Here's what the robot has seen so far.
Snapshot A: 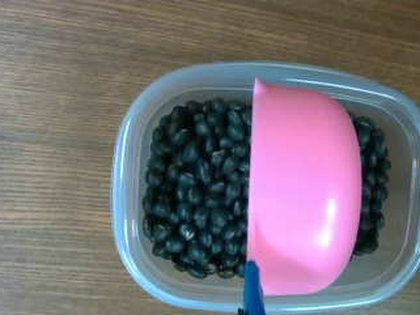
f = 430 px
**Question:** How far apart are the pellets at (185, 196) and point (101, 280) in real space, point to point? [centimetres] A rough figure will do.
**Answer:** 9 cm.

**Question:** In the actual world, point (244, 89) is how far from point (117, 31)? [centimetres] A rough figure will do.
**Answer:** 10 cm.

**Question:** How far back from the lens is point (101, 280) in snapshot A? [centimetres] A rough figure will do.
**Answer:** 27 cm.

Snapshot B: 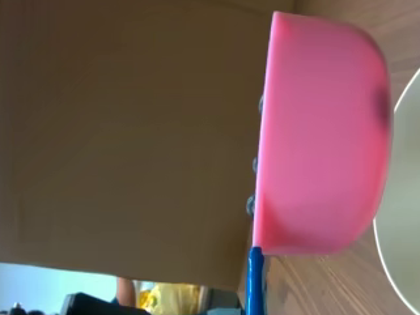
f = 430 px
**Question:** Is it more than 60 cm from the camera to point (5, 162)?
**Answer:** Yes.

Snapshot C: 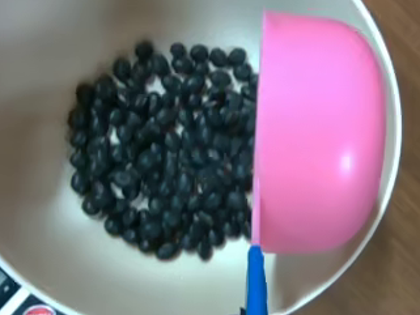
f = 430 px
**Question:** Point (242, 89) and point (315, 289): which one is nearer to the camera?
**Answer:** Point (315, 289).

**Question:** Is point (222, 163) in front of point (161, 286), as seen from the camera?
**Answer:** No.

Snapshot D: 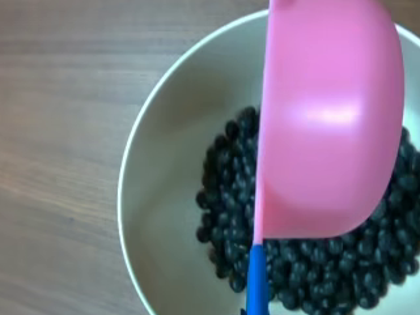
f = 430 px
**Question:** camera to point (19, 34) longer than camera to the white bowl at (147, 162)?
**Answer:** Yes.

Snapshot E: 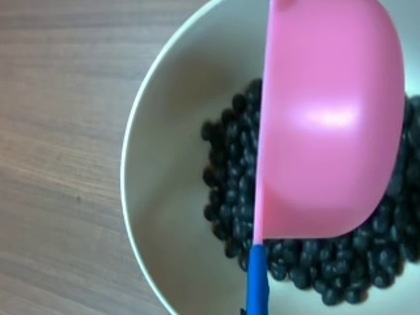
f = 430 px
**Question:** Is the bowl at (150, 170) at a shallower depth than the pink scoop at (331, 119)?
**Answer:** No.

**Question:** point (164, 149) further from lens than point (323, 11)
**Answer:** Yes.

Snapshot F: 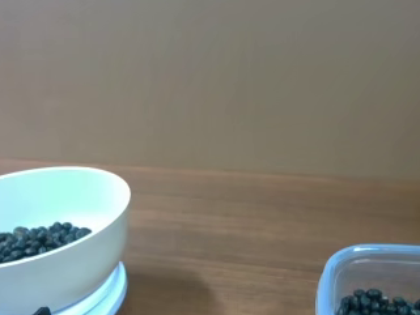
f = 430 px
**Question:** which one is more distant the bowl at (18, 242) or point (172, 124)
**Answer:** Point (172, 124).

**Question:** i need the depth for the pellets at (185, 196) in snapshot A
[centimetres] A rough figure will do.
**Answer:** 22 cm.

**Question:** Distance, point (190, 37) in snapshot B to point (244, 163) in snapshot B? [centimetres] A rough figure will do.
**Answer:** 31 cm.

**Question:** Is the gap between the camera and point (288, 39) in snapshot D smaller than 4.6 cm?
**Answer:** No.

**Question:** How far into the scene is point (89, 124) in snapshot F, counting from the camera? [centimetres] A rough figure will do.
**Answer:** 70 cm.

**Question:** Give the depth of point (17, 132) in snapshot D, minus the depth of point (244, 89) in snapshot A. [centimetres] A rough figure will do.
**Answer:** 21 cm.

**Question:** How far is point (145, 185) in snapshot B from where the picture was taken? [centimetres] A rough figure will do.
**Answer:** 100 cm.

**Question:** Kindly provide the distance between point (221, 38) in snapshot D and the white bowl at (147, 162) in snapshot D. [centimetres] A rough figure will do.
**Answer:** 7 cm.

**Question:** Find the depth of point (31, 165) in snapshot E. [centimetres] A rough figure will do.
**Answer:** 39 cm.

